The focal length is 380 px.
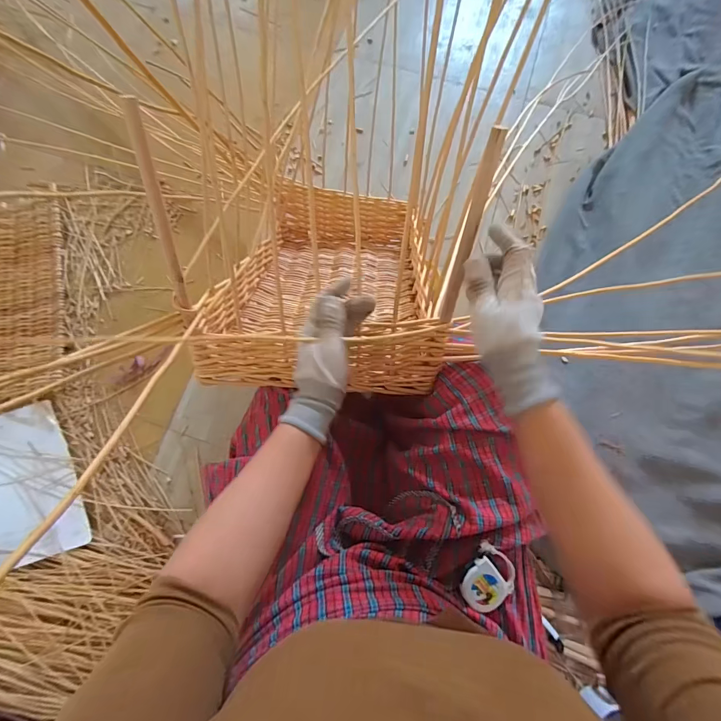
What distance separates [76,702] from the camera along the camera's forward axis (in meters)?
0.237

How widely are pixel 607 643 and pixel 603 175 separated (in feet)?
3.563

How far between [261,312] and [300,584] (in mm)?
451

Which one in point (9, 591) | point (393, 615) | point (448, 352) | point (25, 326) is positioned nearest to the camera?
point (393, 615)

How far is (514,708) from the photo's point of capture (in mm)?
210

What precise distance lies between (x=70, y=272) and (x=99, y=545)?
654 mm

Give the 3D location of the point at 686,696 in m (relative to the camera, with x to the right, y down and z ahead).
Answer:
(0.202, 0.208, 0.236)

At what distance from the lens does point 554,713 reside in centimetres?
21.3

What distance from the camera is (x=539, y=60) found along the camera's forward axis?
1087 millimetres

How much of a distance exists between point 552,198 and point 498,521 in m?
0.898

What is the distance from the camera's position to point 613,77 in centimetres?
105.0

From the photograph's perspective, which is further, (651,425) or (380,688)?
(651,425)

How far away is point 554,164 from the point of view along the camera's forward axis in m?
1.023

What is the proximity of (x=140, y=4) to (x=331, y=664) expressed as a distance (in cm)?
168.6

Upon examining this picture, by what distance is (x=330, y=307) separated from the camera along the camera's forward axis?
442 millimetres

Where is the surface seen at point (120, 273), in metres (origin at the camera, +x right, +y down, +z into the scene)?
(-0.606, -0.221, 0.972)

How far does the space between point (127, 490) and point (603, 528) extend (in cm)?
91.6

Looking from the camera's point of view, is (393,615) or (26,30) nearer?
(393,615)

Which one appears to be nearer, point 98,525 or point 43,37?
point 98,525

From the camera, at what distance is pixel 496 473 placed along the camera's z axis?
0.466 m

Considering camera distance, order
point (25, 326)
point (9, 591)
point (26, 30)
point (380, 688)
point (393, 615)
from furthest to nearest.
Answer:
point (26, 30) → point (25, 326) → point (9, 591) → point (393, 615) → point (380, 688)

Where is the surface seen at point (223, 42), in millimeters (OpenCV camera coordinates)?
(-394, -920, 1094)

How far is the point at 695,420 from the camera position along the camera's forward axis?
0.784 m
